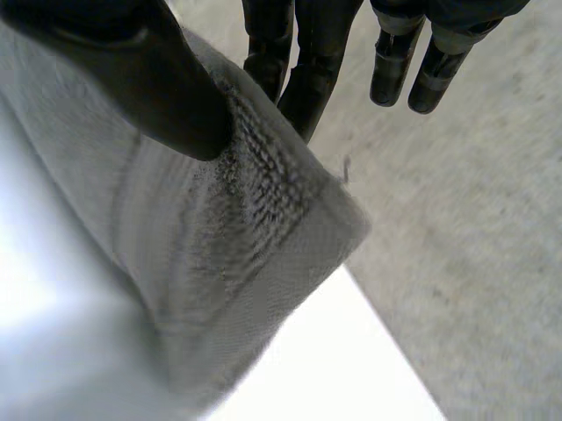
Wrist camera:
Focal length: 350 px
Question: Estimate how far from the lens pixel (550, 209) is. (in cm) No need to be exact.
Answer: Pixel (550, 209) sits about 50 centimeters away.

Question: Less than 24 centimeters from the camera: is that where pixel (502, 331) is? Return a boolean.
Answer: False

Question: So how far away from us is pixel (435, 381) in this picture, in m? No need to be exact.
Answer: It's 0.57 meters away.

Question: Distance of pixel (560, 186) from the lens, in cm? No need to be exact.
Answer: Its depth is about 50 centimeters.

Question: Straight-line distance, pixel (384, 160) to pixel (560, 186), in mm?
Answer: Looks like 259 millimeters.

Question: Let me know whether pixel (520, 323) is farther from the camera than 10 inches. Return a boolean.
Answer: True

